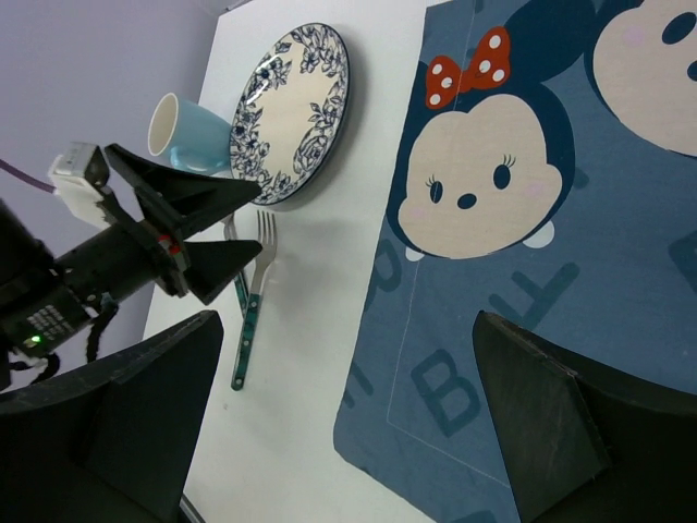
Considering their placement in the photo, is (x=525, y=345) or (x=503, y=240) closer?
(x=525, y=345)

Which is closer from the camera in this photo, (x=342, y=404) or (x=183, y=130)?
(x=342, y=404)

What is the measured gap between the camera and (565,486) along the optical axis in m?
0.085

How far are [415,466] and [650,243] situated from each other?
22.3 centimetres

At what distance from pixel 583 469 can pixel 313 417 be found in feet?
1.184

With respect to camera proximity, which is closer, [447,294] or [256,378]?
[447,294]

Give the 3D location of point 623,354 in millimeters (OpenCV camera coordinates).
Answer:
(161, 55, 245)

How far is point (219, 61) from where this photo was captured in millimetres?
690

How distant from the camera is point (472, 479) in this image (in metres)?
0.295

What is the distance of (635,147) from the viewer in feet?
0.847

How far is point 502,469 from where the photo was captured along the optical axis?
28.1 cm

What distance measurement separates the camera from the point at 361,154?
0.425m

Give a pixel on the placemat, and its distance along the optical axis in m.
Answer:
(523,274), 0.293 m

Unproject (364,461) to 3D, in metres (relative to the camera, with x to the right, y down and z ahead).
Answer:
(0.016, 0.170, 0.361)

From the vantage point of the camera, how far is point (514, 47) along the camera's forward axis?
326mm

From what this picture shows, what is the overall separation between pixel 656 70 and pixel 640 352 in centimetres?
17.0

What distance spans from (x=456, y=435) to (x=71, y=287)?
29.9 centimetres

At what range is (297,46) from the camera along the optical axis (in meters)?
0.534

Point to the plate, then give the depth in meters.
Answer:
(289, 109), 0.525 meters
